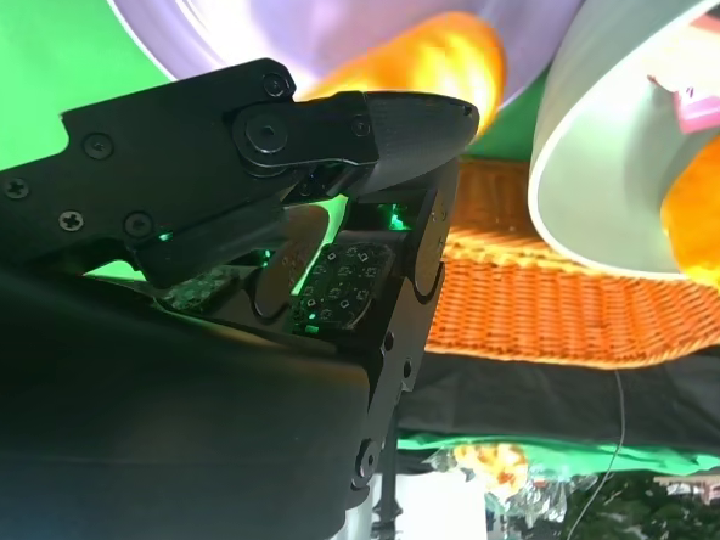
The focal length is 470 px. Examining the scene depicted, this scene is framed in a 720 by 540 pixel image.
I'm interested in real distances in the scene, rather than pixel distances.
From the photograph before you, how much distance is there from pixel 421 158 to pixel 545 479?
104.3 cm

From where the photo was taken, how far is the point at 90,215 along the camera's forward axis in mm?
66

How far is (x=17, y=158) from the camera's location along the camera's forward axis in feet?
1.095

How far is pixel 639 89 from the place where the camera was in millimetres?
231

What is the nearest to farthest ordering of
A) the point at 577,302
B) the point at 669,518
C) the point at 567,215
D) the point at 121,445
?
the point at 121,445 < the point at 567,215 < the point at 577,302 < the point at 669,518

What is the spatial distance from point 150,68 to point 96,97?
4.7 cm

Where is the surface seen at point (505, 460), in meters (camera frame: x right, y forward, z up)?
(0.287, 0.926, -0.375)

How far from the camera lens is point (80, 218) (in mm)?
65

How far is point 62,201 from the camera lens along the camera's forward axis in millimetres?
65

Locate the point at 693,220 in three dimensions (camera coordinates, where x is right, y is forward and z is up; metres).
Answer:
(0.161, 0.221, 0.024)

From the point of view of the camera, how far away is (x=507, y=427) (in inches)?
34.49

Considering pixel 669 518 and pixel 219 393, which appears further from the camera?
pixel 669 518

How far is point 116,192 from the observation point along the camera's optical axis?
6.8cm

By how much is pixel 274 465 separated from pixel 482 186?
25.5 cm

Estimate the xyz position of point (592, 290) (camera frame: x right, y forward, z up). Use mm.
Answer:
(215, 428, -18)

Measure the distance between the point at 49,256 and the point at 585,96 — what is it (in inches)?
5.91

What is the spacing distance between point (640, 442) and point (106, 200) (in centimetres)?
106.3

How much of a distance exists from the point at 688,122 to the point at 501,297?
0.216 m

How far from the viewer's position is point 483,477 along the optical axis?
3.093 feet

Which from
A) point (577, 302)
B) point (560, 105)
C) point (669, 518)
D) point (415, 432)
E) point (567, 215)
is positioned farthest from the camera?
point (669, 518)

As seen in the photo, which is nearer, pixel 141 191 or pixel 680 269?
pixel 141 191

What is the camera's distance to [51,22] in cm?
23.4
